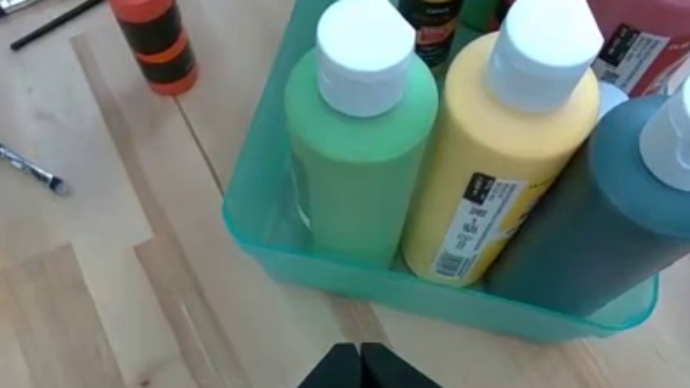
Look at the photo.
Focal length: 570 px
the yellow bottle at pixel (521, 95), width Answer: 4.5 centimeters, roughly.
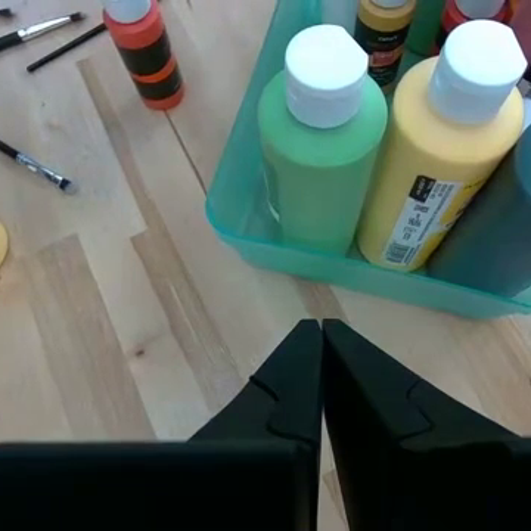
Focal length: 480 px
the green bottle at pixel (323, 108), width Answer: 4.6 centimeters, roughly.
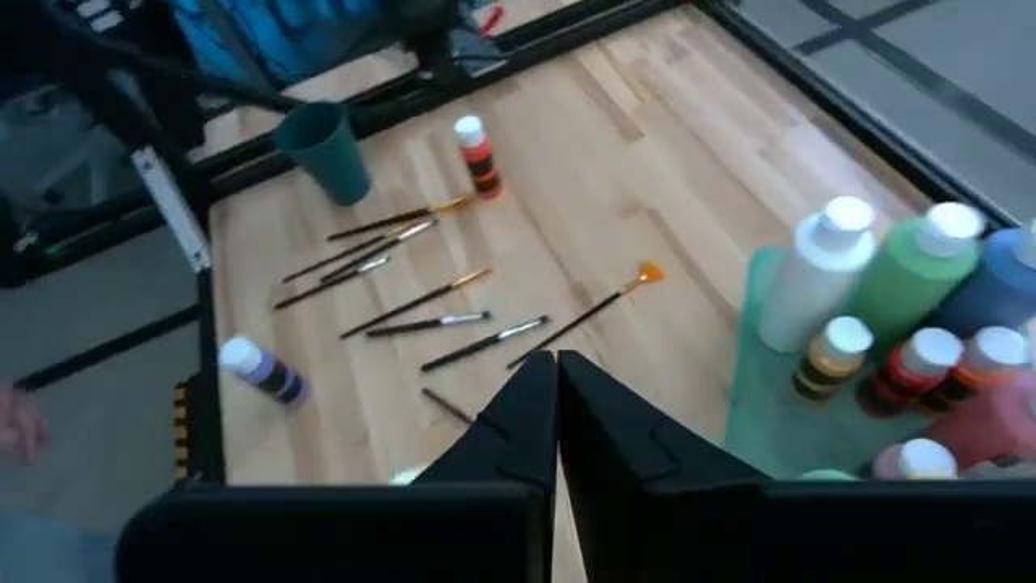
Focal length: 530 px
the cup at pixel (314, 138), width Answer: 6.8 centimeters, roughly.
